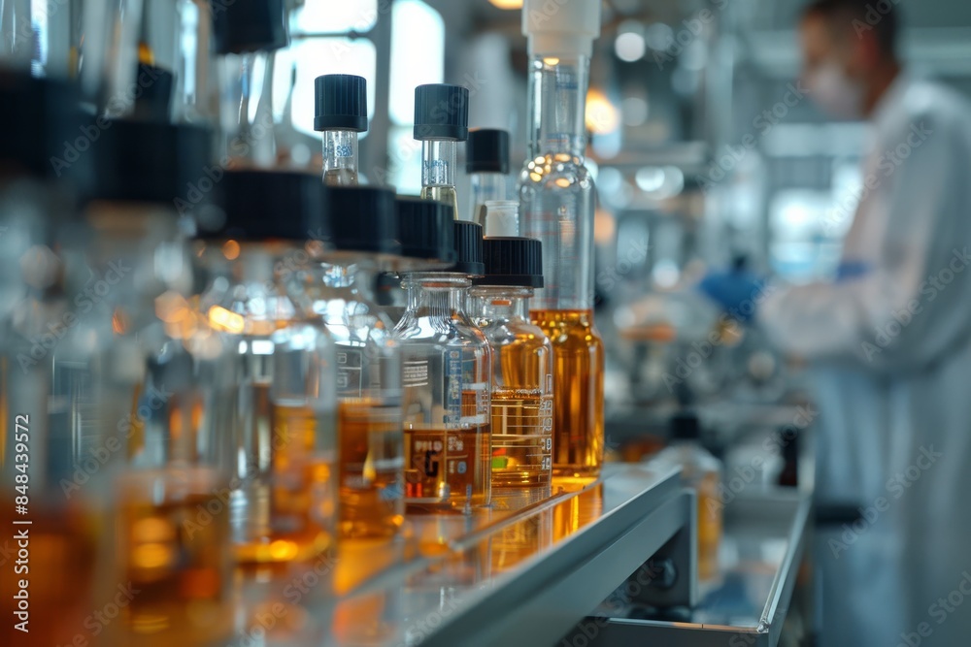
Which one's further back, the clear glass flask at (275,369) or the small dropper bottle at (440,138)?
the small dropper bottle
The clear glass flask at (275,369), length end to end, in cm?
14.7 cm
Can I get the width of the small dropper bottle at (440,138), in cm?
2.5 cm
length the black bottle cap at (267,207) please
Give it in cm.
4.5 cm
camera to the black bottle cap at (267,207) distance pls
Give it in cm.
56.3 cm
